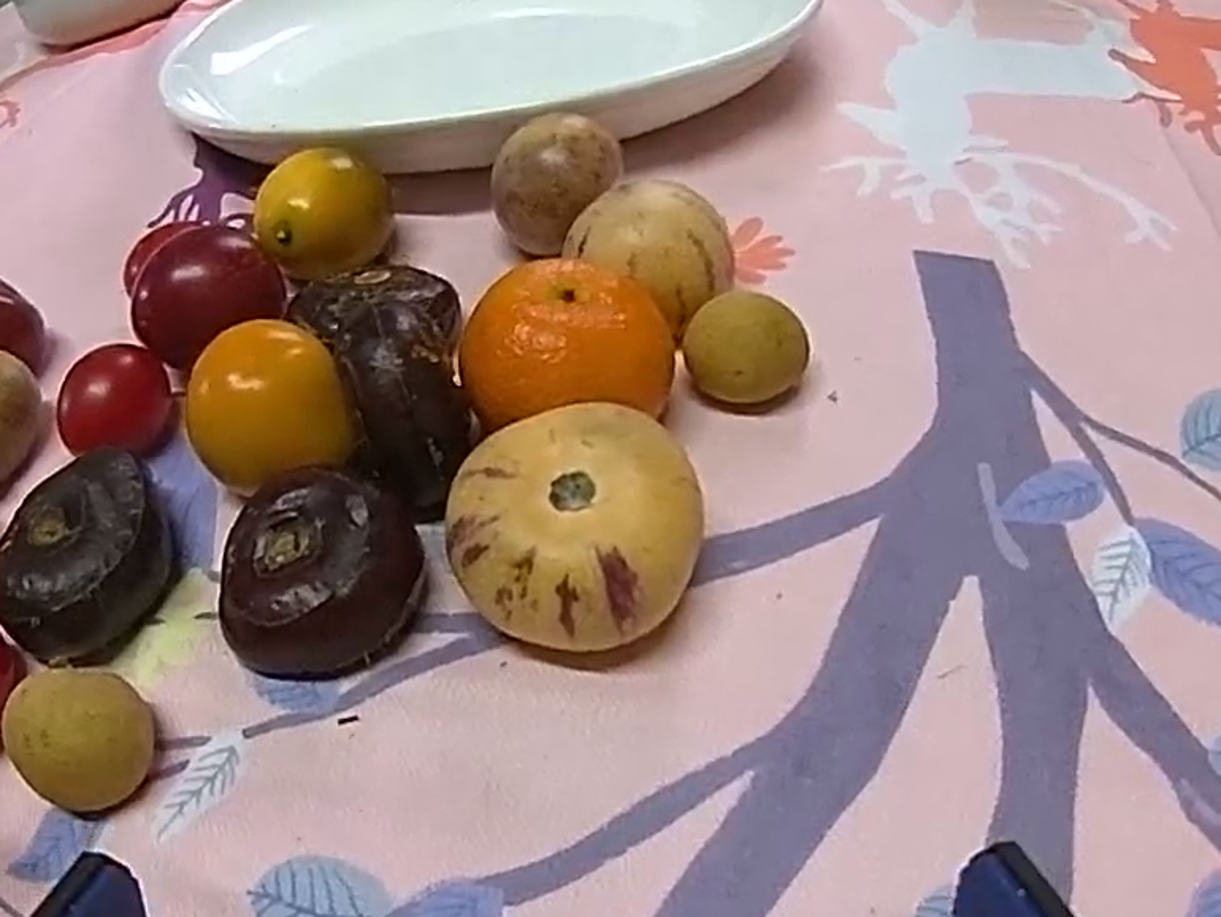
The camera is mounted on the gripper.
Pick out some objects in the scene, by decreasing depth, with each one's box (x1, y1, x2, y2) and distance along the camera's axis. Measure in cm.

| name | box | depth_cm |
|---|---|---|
| yellow tomato | [254, 148, 393, 279] | 24.1 |
| red tomato | [130, 225, 289, 371] | 22.5 |
| dark purple round fruit | [287, 265, 465, 359] | 22.0 |
| red tomato | [57, 344, 176, 454] | 21.8 |
| small yellow-green fruit | [682, 290, 810, 408] | 20.4 |
| yellow tomato | [184, 319, 358, 497] | 19.4 |
| dark purple round fruit | [219, 468, 427, 679] | 17.5 |
| small yellow-green fruit | [2, 668, 157, 815] | 15.8 |

